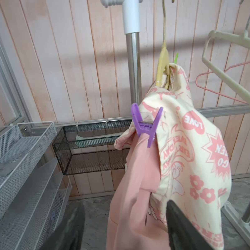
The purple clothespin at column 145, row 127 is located 68 millimeters from the end effector's fingertips.
